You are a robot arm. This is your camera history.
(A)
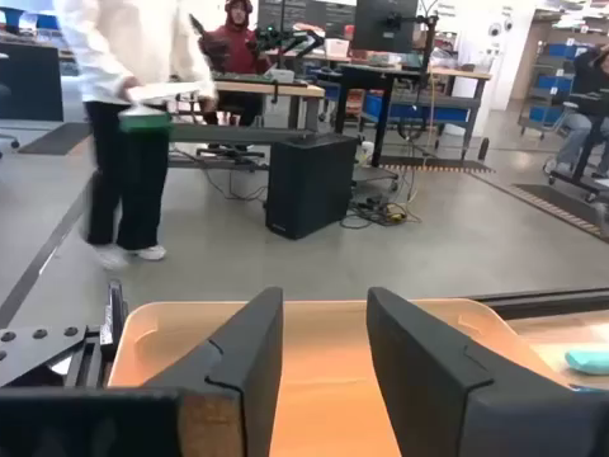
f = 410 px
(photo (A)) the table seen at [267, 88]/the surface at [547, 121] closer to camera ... the table seen at [267, 88]
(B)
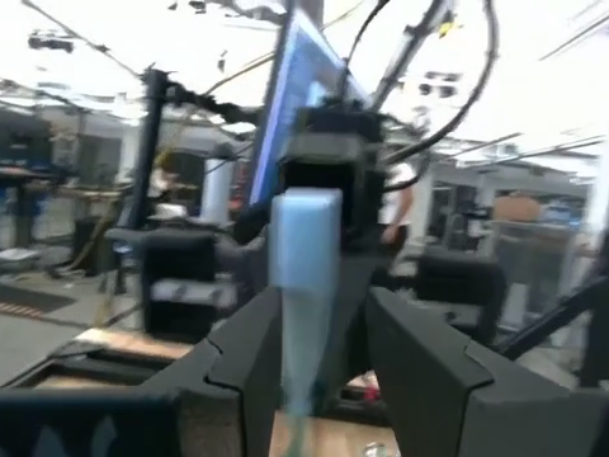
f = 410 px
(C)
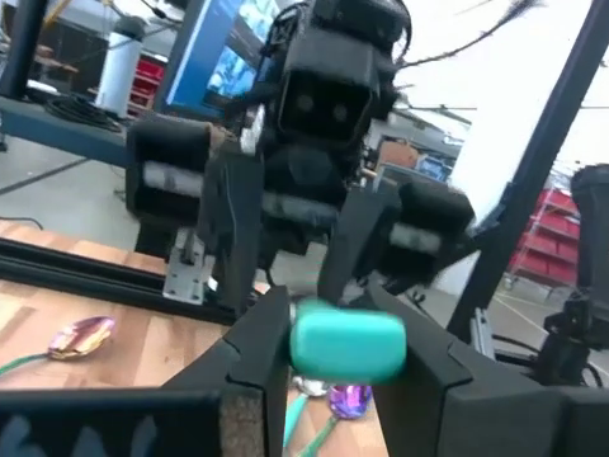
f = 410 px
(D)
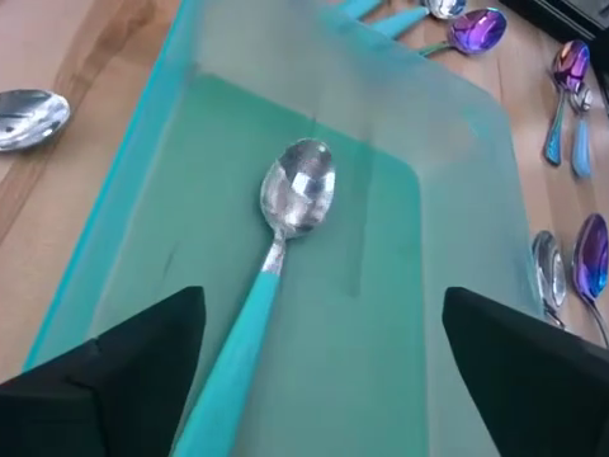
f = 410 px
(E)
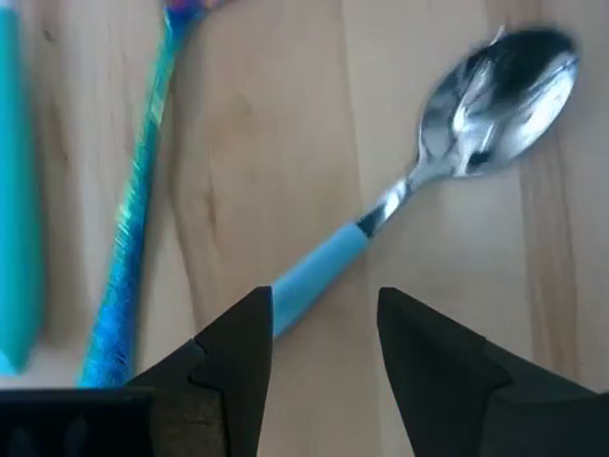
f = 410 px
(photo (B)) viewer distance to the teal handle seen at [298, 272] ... 0.4 feet
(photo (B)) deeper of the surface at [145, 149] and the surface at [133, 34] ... the surface at [133, 34]
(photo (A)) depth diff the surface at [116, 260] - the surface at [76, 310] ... 1.1 feet
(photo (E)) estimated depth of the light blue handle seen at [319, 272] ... 0.4 feet
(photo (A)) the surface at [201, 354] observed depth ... 0.2 feet
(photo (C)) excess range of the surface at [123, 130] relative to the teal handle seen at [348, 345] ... 2.7 feet
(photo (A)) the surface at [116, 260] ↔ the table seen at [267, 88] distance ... 3.8 feet
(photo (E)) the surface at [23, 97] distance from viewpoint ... 0.4 feet
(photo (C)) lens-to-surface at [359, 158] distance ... 0.8 feet
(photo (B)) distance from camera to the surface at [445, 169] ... 14.5 feet
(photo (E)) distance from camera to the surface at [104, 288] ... 0.4 feet
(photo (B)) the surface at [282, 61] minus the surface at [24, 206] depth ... -10.5 feet
